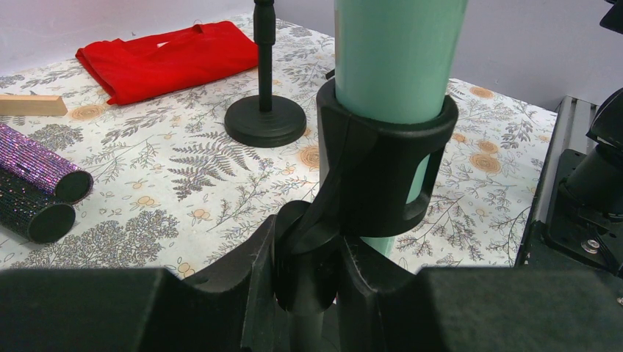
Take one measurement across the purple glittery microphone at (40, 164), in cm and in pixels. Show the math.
True size: about 3.8 cm
Edge pixels: (30, 183), (49, 150)
Apparent size = sqrt((49 - 30)^2 + (183 - 150)^2) = 38 px
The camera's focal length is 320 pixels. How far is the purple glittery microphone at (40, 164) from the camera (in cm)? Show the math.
Depth = focal length * true size / apparent size = 320 * 3.8 / 38 = 32.0 cm
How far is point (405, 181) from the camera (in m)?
0.095
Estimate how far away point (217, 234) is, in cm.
29.5
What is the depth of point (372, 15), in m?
0.074
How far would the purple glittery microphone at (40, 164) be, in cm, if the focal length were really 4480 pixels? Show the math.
Depth = focal length * true size / apparent size = 4480 * 3.8 / 38 = 448.0 cm
